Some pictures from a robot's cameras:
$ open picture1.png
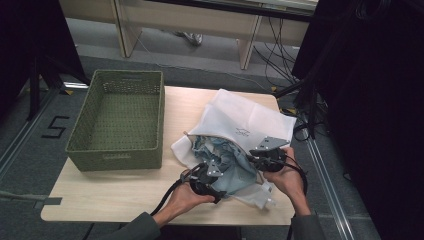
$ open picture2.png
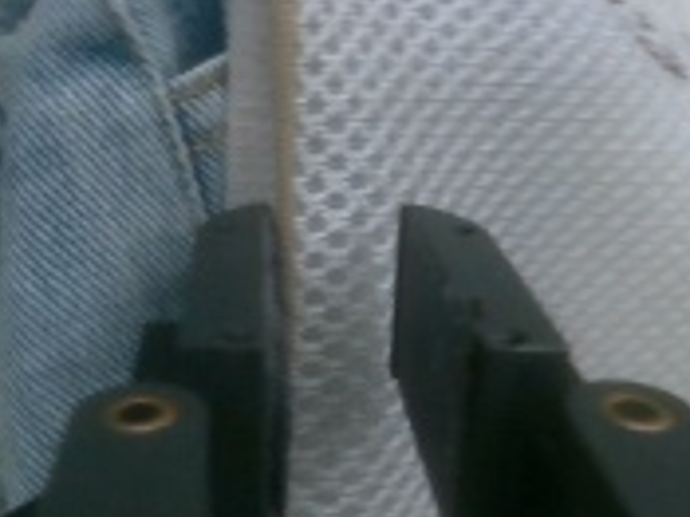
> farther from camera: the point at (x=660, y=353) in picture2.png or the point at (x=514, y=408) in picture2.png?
the point at (x=660, y=353) in picture2.png
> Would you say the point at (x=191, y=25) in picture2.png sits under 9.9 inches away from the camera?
yes
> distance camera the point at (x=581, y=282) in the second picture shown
5.3 inches
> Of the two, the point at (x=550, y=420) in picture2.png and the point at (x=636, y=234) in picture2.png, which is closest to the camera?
the point at (x=550, y=420) in picture2.png
